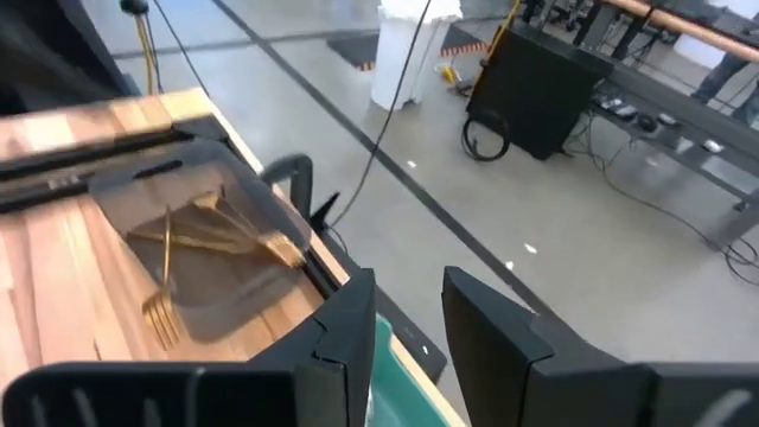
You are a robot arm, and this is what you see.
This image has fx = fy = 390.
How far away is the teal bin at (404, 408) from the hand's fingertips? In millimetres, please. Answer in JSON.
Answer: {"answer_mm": 282}
